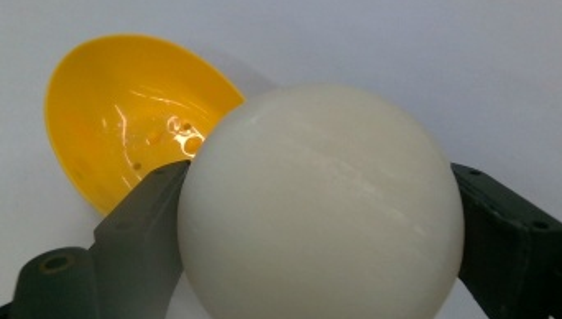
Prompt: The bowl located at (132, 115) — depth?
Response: 185 mm

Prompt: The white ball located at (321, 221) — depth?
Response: 66 mm

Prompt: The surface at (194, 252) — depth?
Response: 71 mm

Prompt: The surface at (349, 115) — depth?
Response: 73 mm

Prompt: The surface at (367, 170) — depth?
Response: 69 mm

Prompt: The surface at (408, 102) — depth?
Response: 211 mm

